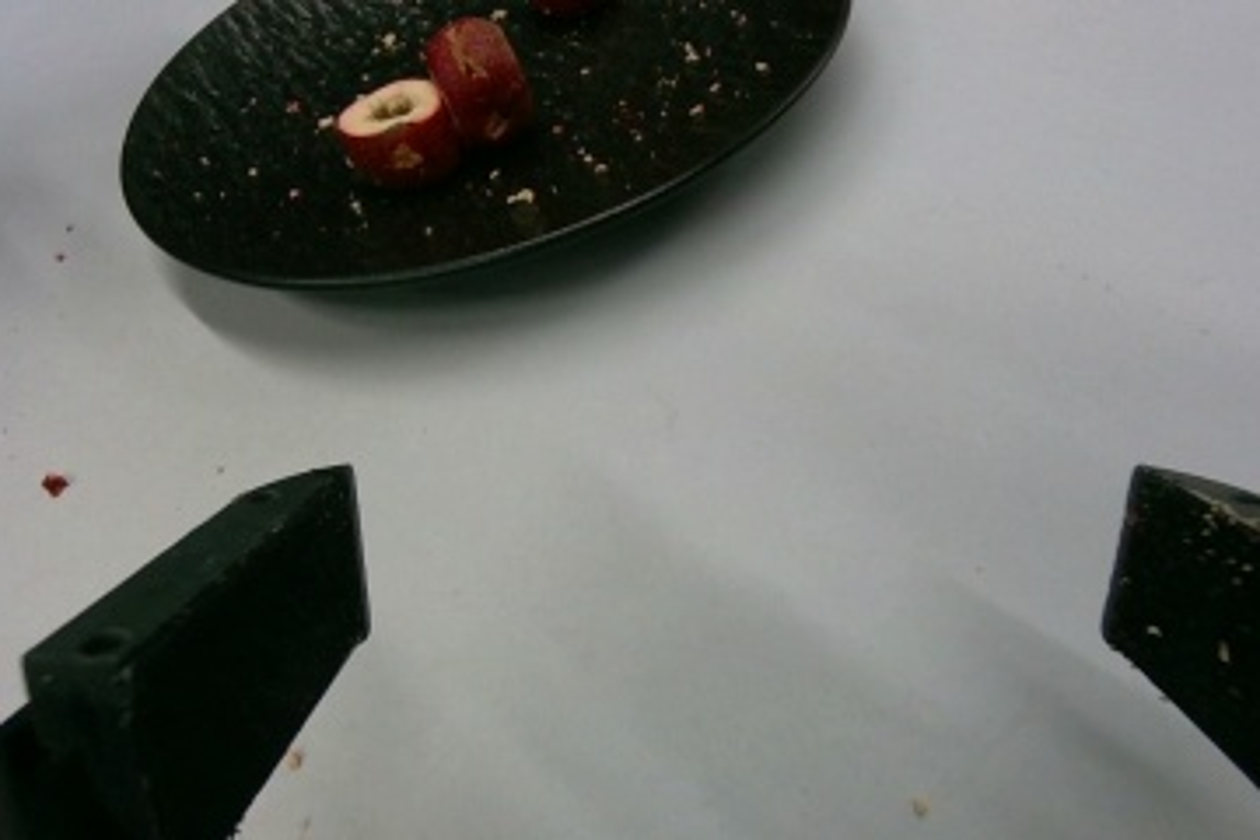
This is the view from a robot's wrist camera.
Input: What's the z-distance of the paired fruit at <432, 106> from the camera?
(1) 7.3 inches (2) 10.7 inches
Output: 1
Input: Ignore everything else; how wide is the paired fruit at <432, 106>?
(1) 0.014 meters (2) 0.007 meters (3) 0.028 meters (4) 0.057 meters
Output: 3
